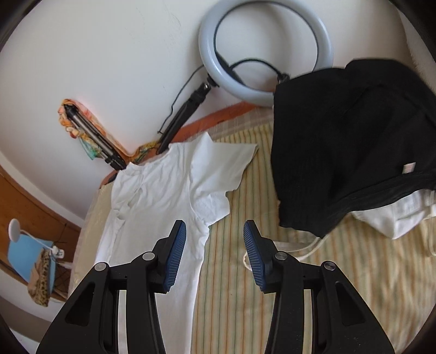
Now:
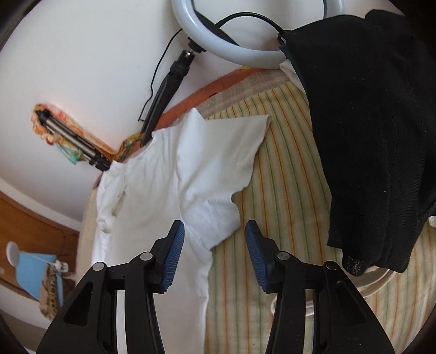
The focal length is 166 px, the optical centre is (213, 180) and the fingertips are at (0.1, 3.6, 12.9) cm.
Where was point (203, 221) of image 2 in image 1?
[205, 207]
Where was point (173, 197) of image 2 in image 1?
[186, 193]
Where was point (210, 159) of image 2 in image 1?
[214, 170]
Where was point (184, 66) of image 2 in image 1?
[201, 96]
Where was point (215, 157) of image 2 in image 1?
[218, 169]
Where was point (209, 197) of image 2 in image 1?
[212, 192]
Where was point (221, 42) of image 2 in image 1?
[232, 82]
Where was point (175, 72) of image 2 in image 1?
[194, 100]
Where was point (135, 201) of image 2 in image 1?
[151, 196]
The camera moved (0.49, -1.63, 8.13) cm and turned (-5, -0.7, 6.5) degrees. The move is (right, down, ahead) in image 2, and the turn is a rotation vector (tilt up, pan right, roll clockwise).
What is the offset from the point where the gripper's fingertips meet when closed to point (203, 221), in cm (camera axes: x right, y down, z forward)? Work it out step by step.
Same point in image 1: (205, 207)
Lens distortion: small
Corrected for the turn = (205, 207) rotated by (5, 0.7, -6.5) degrees = (209, 193)
Parallax in y = 193 - 221 = -28 px
Pixels from centre = 193 - 180 = 13 px
Depth = (focal length * move down - pixels from centre * move ahead) / parallax = (166 * (-1.63) - 13 * 8.13) / (-28) = (-270.58 - 105.69) / (-28) = -376.27 / (-28) = 13.4 cm
Right of the camera = (x - centre x) * depth / focal length = (203 - 213) * 13.4 / 166 = -0.8 cm
Down from the camera = (y - centre y) * depth / focal length = (221 - 180) * 13.4 / 166 = 3.3 cm
From the fingertips = (right, down, depth) - fingertips = (-0.8, 3.3, 13.4) - (0.1, 3.6, 12.9) = (-0.9, -0.3, 0.5) cm
Between the fingers? maybe
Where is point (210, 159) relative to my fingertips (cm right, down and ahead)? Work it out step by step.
Same point in image 1: (214, 170)
Lens distortion: small
Corrected for the turn = (214, 170) rotated by (5, 0.7, -6.5) degrees = (214, 155)
Parallax in x = 214 - 210 = 4 px, too small to triangulate
Depth: about 16.9 cm
Right of the camera = (x - centre x) * depth / focal length = (210 - 213) * 16.9 / 166 = -0.3 cm
Down from the camera = (y - centre y) * depth / focal length = (159 - 180) * 16.9 / 166 = -2.1 cm
From the fingertips = (right, down, depth) - fingertips = (-0.3, -2.1, 16.9) - (0.1, 3.6, 12.9) = (-0.4, -5.7, 4.0) cm
Between the fingers? no
